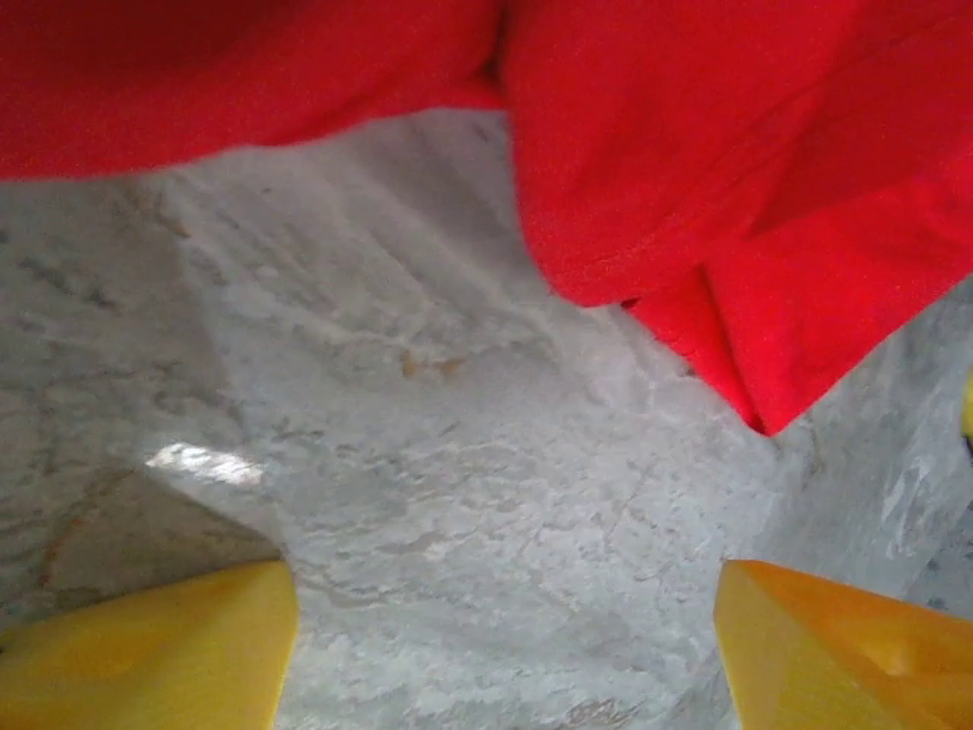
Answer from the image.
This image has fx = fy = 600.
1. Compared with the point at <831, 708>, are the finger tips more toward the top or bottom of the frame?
Top.
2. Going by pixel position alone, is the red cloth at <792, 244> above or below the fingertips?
Above.
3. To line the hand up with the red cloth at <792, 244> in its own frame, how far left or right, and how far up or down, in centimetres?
5.5 centimetres to the right; 4.4 centimetres up.
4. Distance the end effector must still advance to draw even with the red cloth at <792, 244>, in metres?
0.043 metres.
